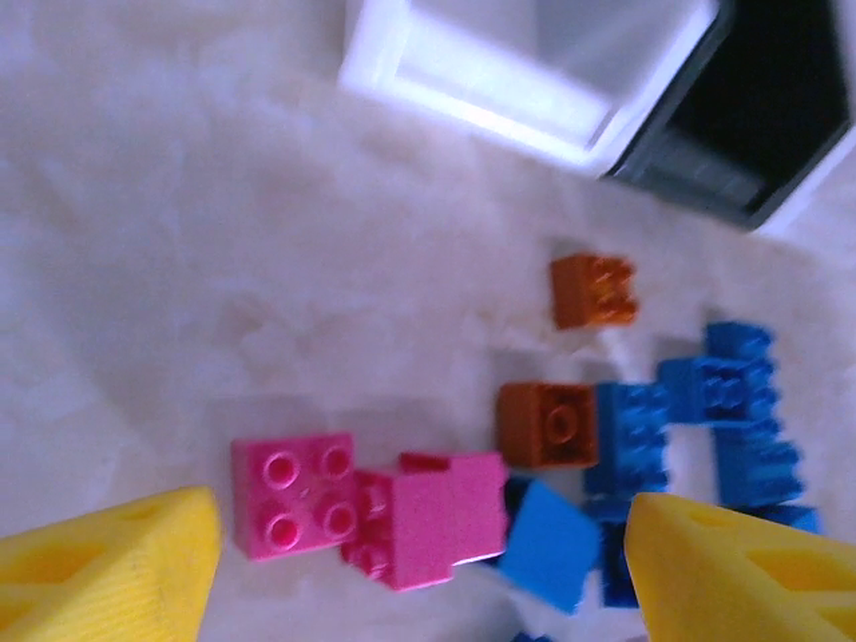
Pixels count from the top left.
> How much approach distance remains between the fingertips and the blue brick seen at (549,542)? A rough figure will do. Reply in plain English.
Around 2 in to go.
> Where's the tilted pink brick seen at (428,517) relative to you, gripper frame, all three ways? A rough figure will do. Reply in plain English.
0 in to the right, 2 in down and 2 in forward to reach the tilted pink brick seen at (428,517).
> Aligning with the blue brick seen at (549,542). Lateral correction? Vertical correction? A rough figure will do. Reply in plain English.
Just 2 in to the right and 3 in down.
